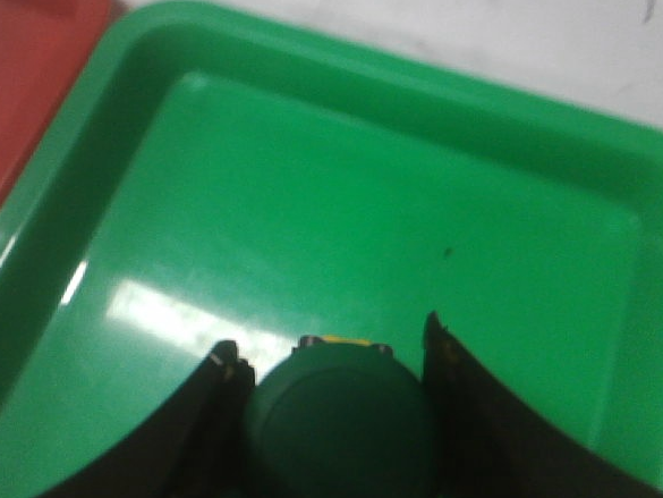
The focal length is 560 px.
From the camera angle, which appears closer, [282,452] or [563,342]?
[282,452]

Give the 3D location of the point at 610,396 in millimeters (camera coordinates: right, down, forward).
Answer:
(105, 55, 216)

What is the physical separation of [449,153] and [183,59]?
0.409 ft

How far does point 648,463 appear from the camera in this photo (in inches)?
7.50

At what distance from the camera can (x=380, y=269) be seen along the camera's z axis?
23.2 centimetres

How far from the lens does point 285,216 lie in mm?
238

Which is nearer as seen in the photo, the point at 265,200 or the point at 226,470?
the point at 226,470

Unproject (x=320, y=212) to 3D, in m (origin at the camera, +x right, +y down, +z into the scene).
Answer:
(-0.005, -0.016, 0.239)

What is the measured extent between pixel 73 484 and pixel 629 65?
27.4 cm

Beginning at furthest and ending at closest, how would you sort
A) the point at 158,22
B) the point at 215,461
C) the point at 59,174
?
the point at 158,22 → the point at 59,174 → the point at 215,461

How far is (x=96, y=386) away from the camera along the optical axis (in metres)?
0.217

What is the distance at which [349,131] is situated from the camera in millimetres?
248

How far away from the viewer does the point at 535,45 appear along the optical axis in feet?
0.847

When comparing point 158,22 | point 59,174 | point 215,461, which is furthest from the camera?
point 158,22

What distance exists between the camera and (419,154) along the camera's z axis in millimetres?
244

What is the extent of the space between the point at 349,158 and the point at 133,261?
102 mm

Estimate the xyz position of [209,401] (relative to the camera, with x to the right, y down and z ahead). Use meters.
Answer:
(-0.019, 0.024, 0.088)

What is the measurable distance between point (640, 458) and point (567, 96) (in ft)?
0.493

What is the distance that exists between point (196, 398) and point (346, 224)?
0.154m

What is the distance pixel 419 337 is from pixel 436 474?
13.1cm

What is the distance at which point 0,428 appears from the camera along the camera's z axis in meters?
0.212

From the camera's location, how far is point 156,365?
0.220 meters

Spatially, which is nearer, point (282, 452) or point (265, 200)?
point (282, 452)
